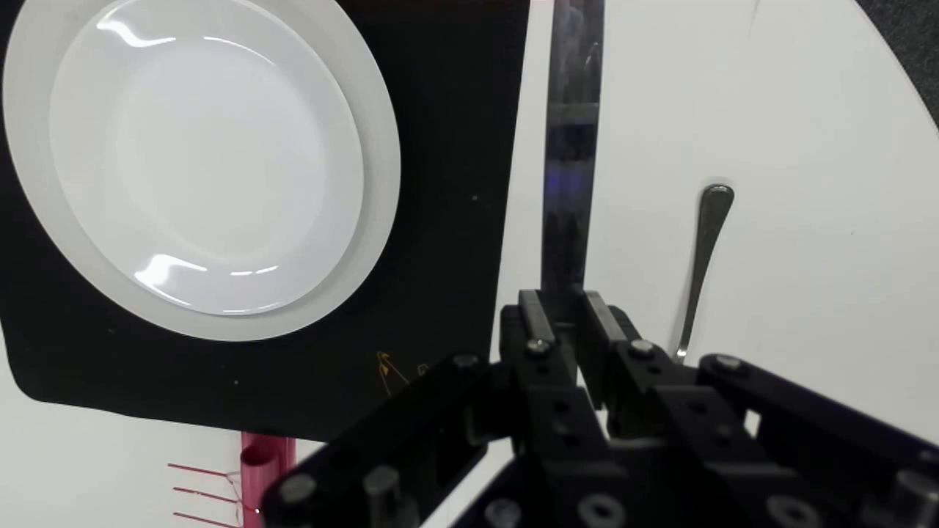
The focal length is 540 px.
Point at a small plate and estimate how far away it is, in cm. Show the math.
Position in the image: (221, 147)
Edge pixels: (53, 157), (361, 157)
Size in pixels = 361 - 53 = 308 px
True size ~ 18.8 cm
Distance = focal length * true size / size in pixels = 540 * 18.8 / 308 = 33.0 cm
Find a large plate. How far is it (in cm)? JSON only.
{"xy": [381, 169], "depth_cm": 30.6}
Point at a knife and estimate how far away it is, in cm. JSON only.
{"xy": [568, 161], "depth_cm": 16.1}
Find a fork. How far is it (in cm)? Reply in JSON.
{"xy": [711, 221], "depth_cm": 33.2}
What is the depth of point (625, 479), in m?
0.079
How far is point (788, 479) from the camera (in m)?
0.081
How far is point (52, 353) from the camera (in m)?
0.395
